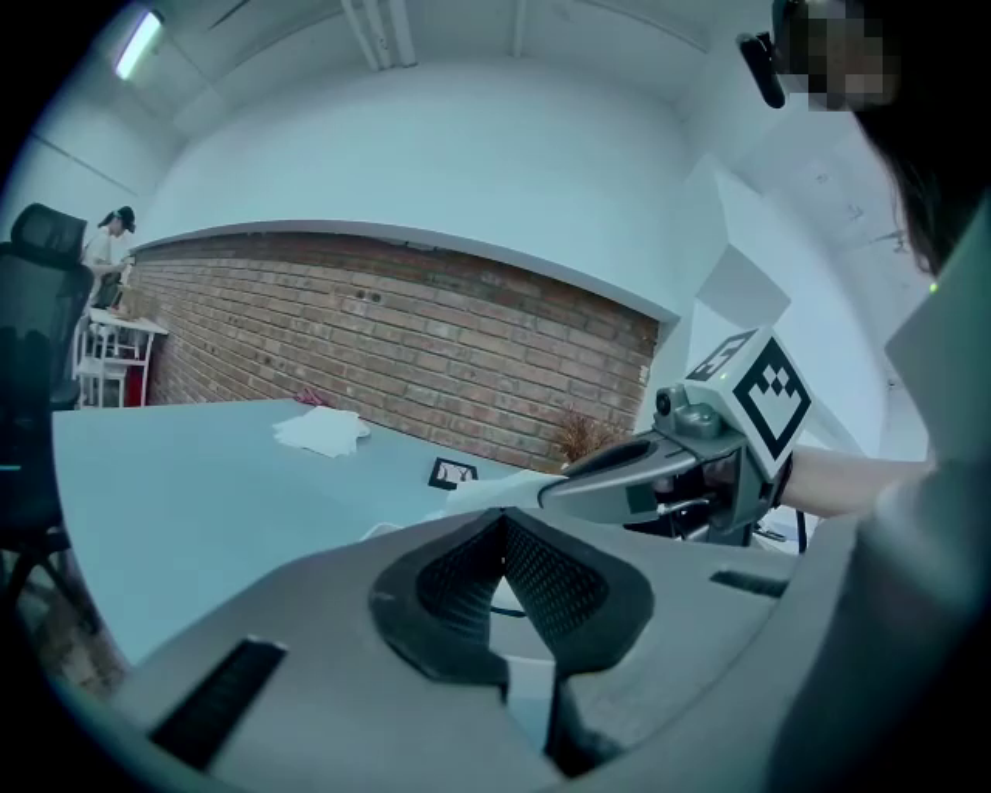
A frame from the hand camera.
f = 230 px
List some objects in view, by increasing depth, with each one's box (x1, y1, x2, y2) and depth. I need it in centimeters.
1. white cloth: [444, 471, 565, 516]; 16.0 cm
2. white cloth: [274, 407, 370, 457]; 50.8 cm
3. dried brown plant: [554, 407, 626, 463]; 63.1 cm

